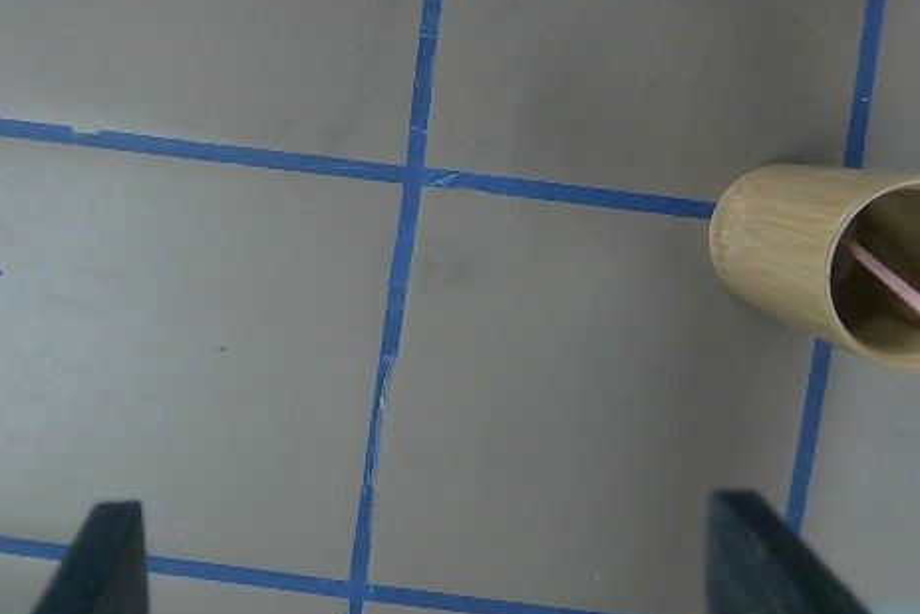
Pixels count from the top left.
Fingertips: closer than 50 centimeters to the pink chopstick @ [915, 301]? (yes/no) Yes
